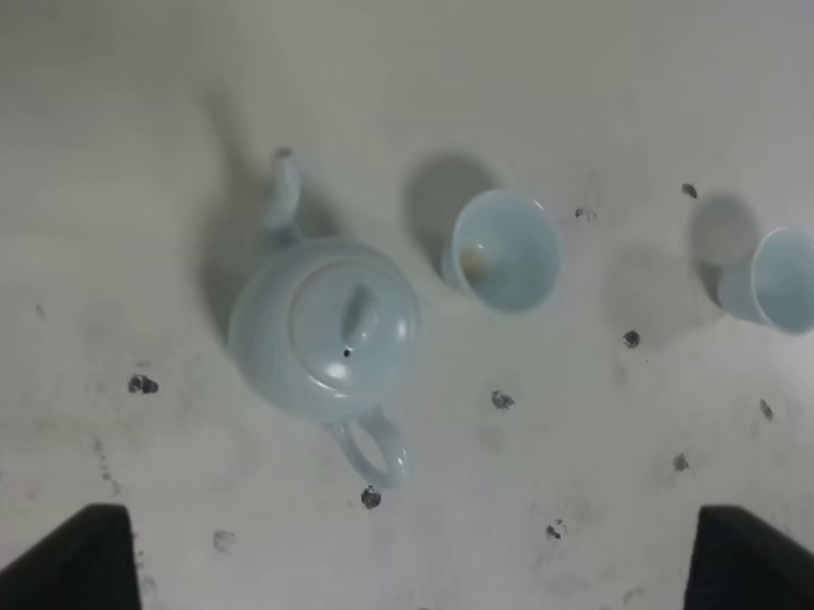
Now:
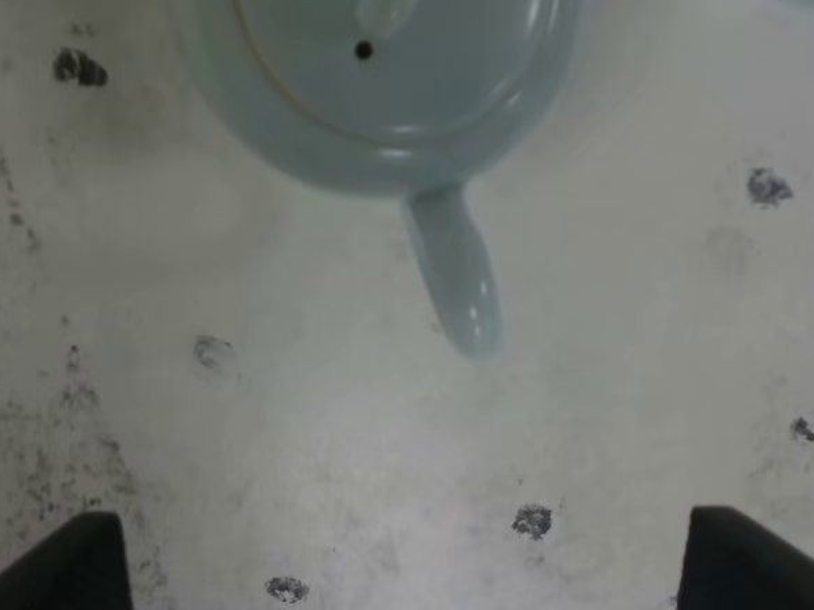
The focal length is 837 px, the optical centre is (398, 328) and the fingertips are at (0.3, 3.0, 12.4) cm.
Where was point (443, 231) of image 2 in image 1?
[376, 429]
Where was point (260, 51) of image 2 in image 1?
[304, 357]
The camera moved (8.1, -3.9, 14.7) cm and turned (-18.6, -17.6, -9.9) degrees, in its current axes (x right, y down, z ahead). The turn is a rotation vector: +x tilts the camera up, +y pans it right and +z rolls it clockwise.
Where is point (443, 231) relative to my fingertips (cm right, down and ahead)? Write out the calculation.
In image 1: (376, 429)
Lens distortion: small
Corrected for the turn = (376, 429) rotated by (18.6, 17.6, 9.9) degrees = (648, 170)
Disparity in x = 648 − 443 = 205 px
Pixels from centre = 648 − 398 = 250 px
Depth = (focal length × move right − pixels from centre × move ahead) ÷ disparity = (837 × 8.1 − 250 × 14.7) ÷ 205 = (6779.7 − 3675) ÷ 205 = 3104.7 ÷ 205 = 15.1 cm
Right of the camera = (x − centre x) × depth ÷ focal length = (443 − 398) × 15.1 ÷ 837 = 0.8 cm
Down from the camera = (y − centre y) × depth ÷ focal length = (231 − 328) × 15.1 ÷ 837 = -1.7 cm
Offset = (right, down, depth) − fingertips = (0.8, -1.7, 15.1) − (0.3, 3.0, 12.4) = (0.5, -4.7, 2.7) cm
Between the fingers? no
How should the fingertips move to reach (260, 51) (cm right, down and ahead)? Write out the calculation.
In image 1: (304, 357)
Lens distortion: small
Corrected for the turn = (304, 357) rotated by (18.6, 17.6, 9.9) degrees = (587, 81)
Disparity in x = 587 − 260 = 327 px
Pixels from centre = 587 − 398 = 189 px
Depth = (focal length × move right − pixels from centre × move ahead) ÷ disparity = (837 × 8.1 − 189 × 14.7) ÷ 327 = (6779.7 − 2778.3) ÷ 327 = 4001.4 ÷ 327 = 12.2 cm
Right of the camera = (x − centre x) × depth ÷ focal length = (260 − 398) × 12.2 ÷ 837 = -2.0 cm
Down from the camera = (y − centre y) × depth ÷ focal length = (51 − 328) × 12.2 ÷ 837 = -4.0 cm
Offset = (right, down, depth) − fingertips = (-2.0, -4.0, 12.2) − (0.3, 3.0, 12.4) = (-2.3, -7.0, -0.2) cm
Between the fingers? no
